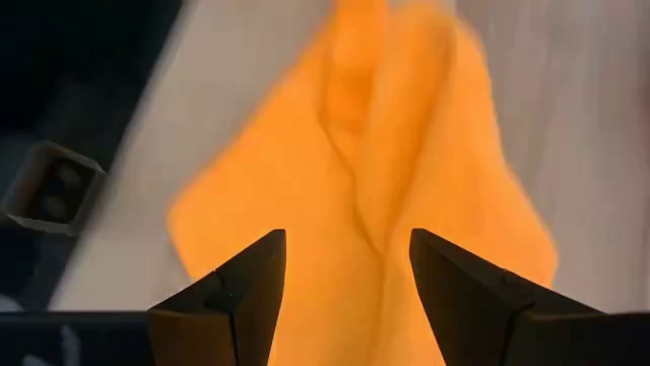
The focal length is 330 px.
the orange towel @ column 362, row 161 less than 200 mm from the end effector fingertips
Yep.

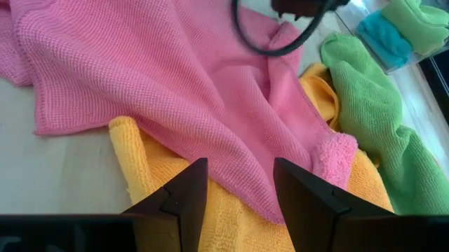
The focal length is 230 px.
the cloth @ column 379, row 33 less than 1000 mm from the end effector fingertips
Yep.

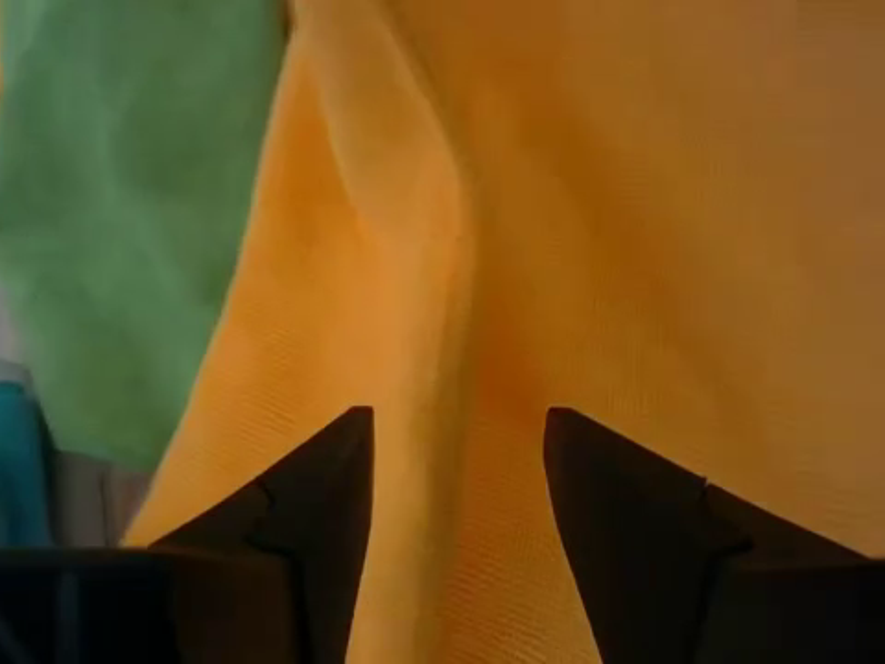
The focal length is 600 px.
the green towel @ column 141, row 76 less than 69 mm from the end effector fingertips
Nope.

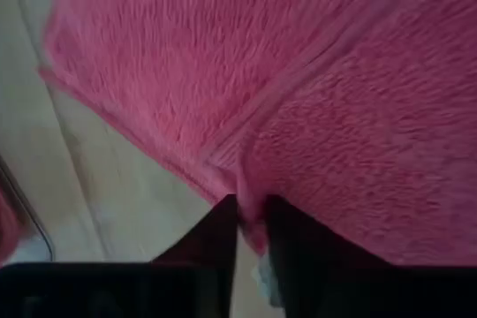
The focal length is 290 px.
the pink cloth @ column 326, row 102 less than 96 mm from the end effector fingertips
Yep.

